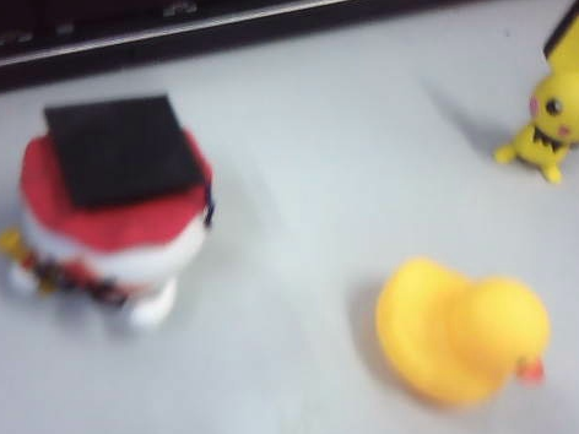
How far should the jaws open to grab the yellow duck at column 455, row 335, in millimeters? Somewhere near 48 mm.
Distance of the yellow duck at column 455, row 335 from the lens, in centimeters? I'd say 16.5 cm.
